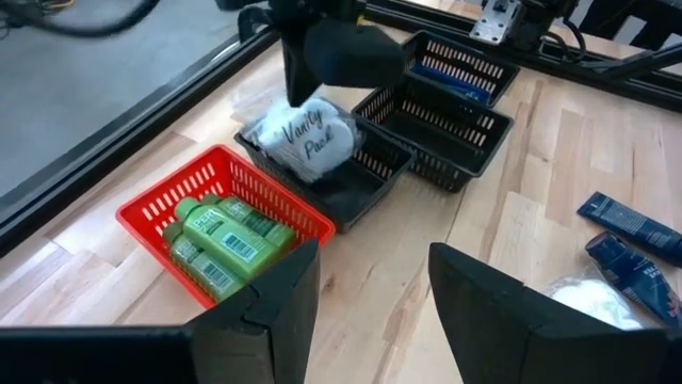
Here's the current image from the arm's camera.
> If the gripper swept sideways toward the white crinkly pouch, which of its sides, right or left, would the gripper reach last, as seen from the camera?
Left.
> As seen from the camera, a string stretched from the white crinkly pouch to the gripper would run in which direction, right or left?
Right.
